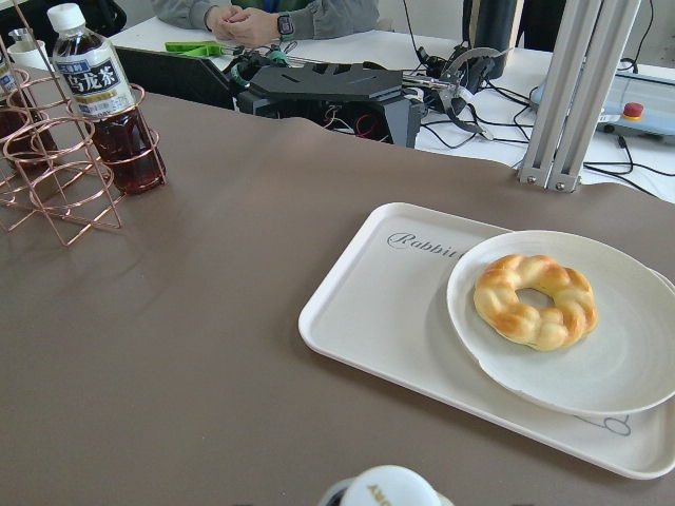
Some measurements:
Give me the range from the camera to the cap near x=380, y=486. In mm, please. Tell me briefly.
The camera depth at the cap near x=380, y=486 is 142 mm.
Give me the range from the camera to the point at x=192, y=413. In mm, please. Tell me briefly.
The camera depth at the point at x=192, y=413 is 391 mm.
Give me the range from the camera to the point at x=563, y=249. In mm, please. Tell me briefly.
The camera depth at the point at x=563, y=249 is 487 mm.
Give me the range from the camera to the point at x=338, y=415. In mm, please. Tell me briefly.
The camera depth at the point at x=338, y=415 is 386 mm.
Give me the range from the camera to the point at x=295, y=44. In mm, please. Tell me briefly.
The camera depth at the point at x=295, y=44 is 1251 mm.
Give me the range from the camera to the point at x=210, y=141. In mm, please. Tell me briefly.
The camera depth at the point at x=210, y=141 is 699 mm.
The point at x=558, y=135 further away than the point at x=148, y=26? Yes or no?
No
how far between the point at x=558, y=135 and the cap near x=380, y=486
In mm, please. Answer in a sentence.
The cap near x=380, y=486 lies at a distance from the point at x=558, y=135 of about 505 mm.
